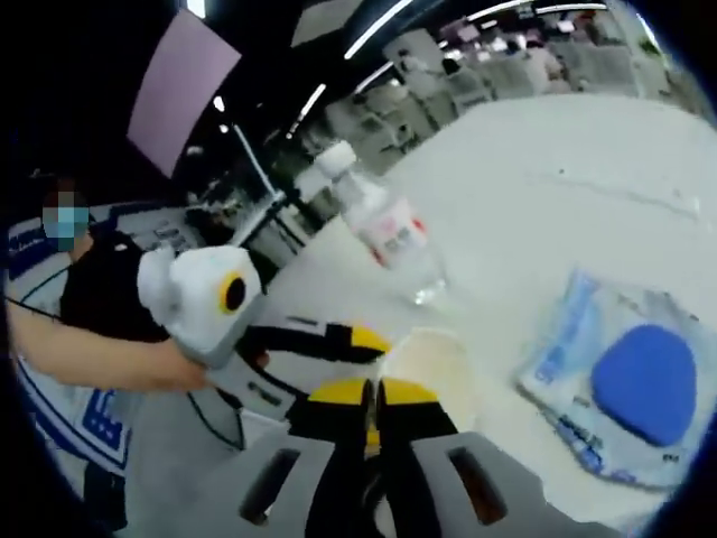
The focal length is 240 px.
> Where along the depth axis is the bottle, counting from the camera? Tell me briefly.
18.2 centimeters, roughly.
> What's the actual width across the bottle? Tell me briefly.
Probably around 5.0 centimeters.
